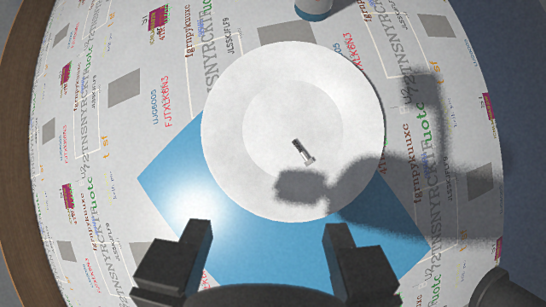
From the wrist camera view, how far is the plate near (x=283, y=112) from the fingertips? Around 12.3 cm
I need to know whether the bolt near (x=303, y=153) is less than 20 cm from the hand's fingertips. Yes
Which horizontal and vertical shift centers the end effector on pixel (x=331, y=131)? 6.0 cm to the right, then 3.4 cm up
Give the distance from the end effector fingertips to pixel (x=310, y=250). Around 10.7 cm
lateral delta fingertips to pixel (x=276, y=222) 0.7 cm to the right
